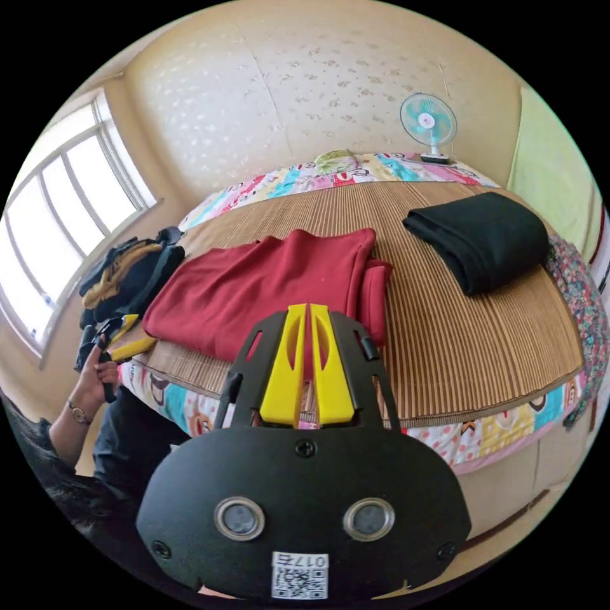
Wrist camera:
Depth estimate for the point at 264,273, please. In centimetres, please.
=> Around 36.1 centimetres.
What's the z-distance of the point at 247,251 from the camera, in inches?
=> Around 17.0 inches.
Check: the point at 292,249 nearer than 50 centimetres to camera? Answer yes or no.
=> Yes.
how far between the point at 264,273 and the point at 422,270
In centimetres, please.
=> Around 32.4 centimetres.
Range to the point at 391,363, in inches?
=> Around 8.8 inches.
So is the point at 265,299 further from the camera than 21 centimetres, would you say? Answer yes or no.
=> Yes.
